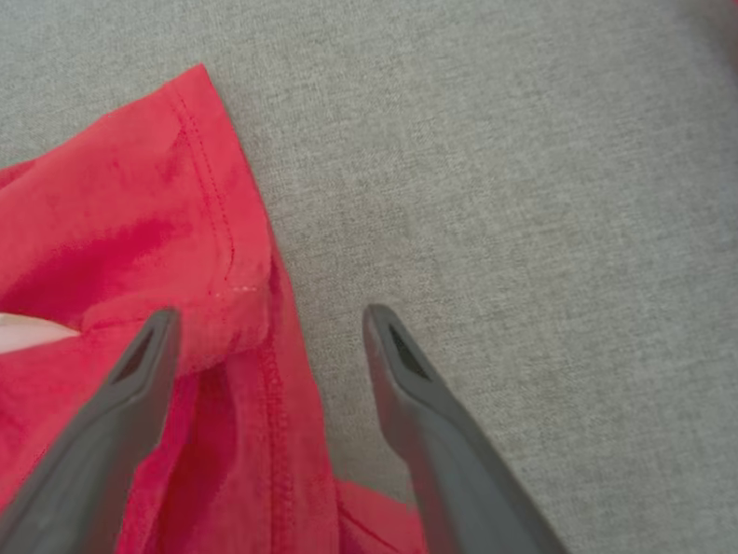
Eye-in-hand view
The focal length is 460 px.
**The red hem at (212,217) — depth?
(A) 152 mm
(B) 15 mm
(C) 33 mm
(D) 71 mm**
A

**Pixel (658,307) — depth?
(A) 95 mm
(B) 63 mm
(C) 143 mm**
C

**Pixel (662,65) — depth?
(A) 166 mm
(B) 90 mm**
A

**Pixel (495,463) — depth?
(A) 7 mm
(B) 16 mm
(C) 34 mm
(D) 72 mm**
D

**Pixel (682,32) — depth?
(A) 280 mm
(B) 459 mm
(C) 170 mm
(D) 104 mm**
C

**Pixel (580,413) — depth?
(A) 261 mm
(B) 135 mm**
B

